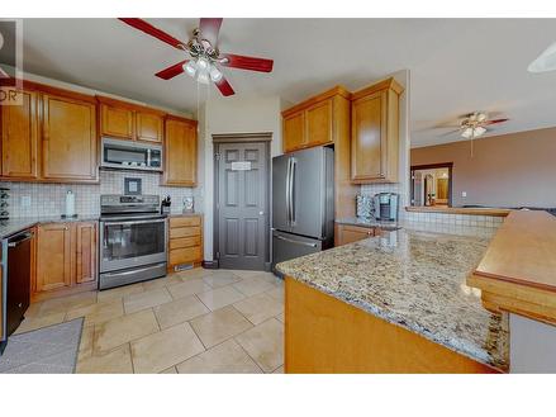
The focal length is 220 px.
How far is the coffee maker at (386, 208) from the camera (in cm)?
252.0
